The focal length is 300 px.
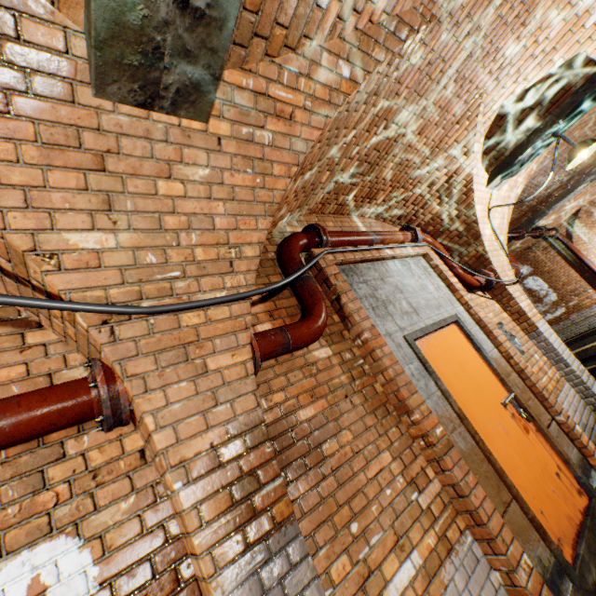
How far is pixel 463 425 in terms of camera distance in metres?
2.73

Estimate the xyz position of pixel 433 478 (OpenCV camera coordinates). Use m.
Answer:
(1.07, 1.42, 2.35)

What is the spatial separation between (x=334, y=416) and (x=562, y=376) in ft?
14.3

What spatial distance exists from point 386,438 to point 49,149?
2.72 meters

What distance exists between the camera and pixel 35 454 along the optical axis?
1382mm

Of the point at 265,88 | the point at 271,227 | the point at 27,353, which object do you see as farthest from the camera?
the point at 271,227

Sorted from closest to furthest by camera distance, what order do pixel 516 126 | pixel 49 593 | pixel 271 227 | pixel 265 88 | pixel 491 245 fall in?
pixel 49 593 → pixel 265 88 → pixel 271 227 → pixel 516 126 → pixel 491 245

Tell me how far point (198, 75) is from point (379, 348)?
232 cm

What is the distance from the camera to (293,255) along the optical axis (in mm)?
2826

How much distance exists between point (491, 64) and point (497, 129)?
1010 millimetres

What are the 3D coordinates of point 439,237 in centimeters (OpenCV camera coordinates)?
(232, -99, 491)

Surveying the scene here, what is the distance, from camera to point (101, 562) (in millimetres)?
1287

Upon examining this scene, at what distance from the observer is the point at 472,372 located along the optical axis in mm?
3348

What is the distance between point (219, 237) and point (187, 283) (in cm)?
36

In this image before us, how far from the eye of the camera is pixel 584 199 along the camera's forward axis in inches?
411

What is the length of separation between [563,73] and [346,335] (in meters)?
3.97

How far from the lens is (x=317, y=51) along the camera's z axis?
6.51 ft

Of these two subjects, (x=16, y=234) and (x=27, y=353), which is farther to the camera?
(x=27, y=353)

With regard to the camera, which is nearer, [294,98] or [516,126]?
[294,98]

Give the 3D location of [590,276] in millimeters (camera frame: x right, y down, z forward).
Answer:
(10742, -803, 10930)

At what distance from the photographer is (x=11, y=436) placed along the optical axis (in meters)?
1.27

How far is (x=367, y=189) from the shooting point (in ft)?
12.9

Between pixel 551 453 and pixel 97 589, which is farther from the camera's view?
pixel 551 453
